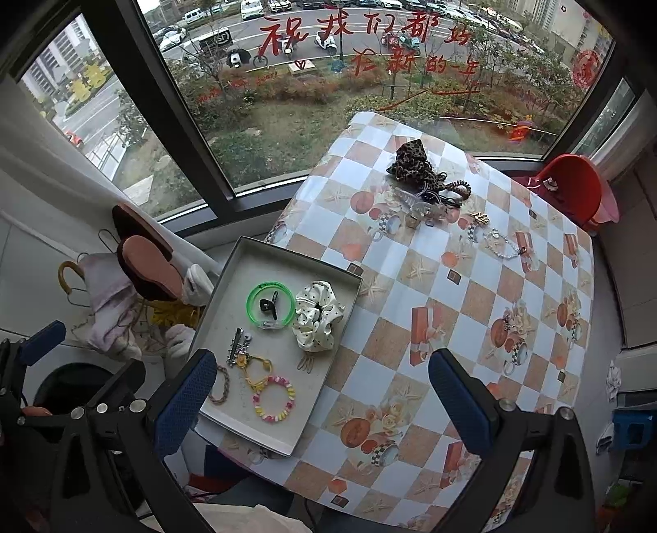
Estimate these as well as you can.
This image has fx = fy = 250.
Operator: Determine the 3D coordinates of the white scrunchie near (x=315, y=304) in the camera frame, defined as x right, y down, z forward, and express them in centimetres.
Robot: (-0.9, 3.6, 37.5)
